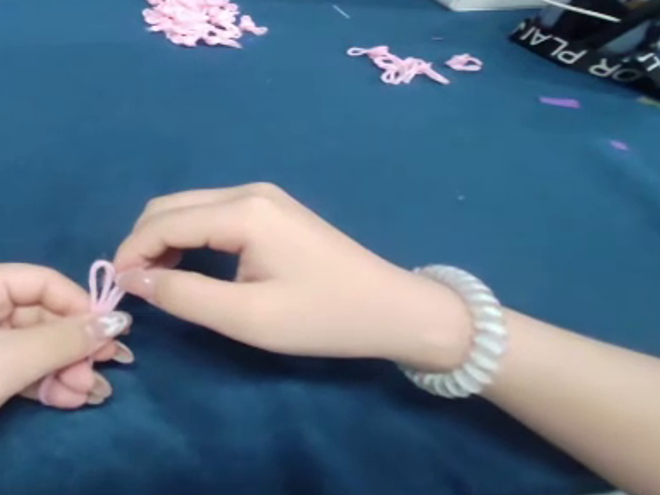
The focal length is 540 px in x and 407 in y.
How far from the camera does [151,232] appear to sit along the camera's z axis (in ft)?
0.706

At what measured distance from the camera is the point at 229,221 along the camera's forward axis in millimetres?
210

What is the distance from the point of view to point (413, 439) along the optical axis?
0.947ft

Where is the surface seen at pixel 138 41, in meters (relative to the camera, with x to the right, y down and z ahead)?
(-0.148, -0.227, 0.423)

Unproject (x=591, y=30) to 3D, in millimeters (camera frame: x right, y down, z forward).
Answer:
(220, -245, 529)

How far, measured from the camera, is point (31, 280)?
21.5 centimetres

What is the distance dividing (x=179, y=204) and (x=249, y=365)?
10.5 cm

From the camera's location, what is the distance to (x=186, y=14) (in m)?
0.453

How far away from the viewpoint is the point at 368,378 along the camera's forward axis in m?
0.296

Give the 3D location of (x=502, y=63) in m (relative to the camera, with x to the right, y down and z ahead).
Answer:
(0.153, -0.213, 0.533)

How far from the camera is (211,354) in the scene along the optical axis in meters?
0.272

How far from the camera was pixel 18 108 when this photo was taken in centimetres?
33.4

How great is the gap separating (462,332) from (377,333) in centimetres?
3.2

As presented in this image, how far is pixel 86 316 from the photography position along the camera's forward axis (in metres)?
0.220
